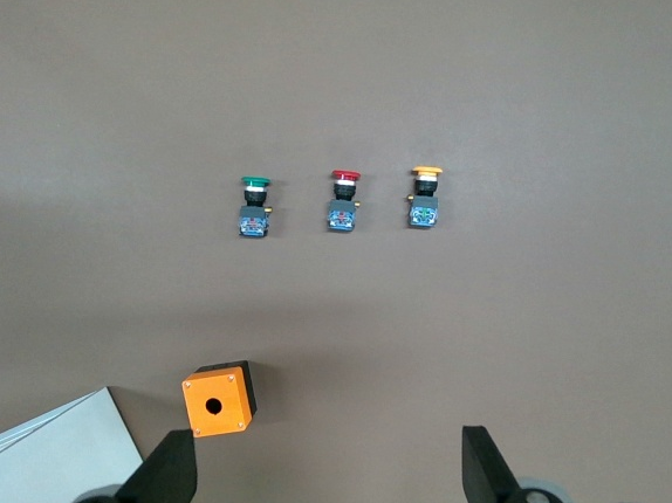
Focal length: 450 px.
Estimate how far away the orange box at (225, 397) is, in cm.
58.2
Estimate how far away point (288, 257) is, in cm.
62.9
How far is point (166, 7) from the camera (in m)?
0.597
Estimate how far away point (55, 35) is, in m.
0.605
